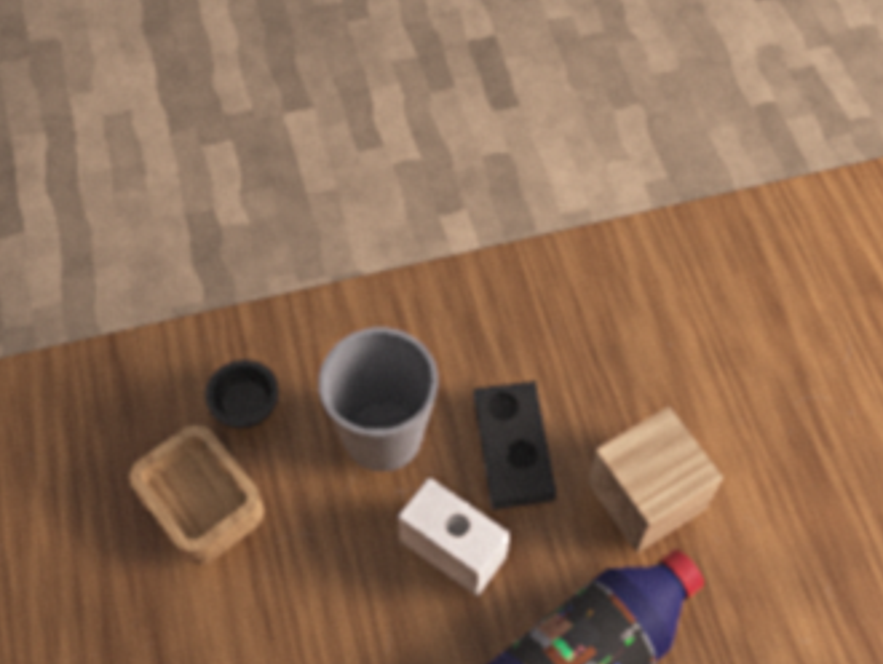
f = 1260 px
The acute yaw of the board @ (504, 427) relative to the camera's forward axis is 8 degrees.
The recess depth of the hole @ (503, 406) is 8 millimeters.
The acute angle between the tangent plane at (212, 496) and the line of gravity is 90 degrees.
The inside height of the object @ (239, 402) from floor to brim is 15 millimeters.
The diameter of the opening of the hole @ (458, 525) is 16 millimeters.
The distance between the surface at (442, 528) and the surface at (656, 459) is 146 millimeters.
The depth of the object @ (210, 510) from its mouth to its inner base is 21 millimeters.
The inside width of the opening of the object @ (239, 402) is 40 millimeters.
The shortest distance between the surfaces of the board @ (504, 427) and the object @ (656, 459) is 25 millimeters.
